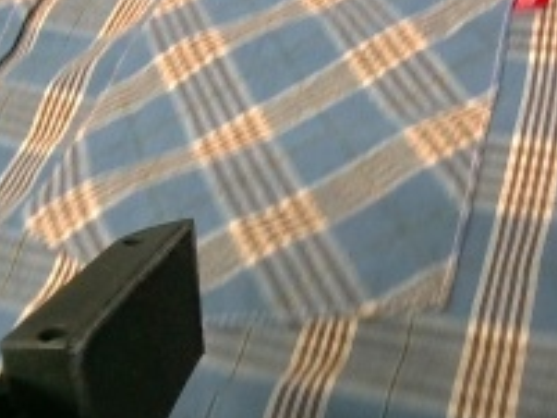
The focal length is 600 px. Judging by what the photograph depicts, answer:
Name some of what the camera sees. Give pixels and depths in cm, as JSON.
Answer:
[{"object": "pocket", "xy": [336, 134], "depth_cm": 14.7}]

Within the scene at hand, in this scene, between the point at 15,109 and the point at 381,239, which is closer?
the point at 381,239

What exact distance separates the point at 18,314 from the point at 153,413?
7.8cm

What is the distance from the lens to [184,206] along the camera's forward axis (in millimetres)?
149

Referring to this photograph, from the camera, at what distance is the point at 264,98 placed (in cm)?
16.1

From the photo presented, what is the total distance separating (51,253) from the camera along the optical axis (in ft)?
0.506

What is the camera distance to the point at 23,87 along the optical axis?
0.195 meters

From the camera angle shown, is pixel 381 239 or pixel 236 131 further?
pixel 236 131

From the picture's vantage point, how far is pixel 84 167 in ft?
0.549

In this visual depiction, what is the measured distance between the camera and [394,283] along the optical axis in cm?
12.2

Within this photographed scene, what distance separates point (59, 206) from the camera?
0.162 m

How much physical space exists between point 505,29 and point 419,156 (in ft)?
0.144

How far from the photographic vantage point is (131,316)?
7.8 centimetres

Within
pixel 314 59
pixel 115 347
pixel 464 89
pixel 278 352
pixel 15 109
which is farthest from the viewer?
pixel 15 109

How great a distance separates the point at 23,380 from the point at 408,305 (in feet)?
0.239

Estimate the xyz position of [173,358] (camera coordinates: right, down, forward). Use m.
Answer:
(-0.015, 0.021, 0.088)

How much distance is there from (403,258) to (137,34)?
0.114 metres

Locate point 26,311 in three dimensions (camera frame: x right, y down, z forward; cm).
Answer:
(-5.7, 2.4, 14.7)
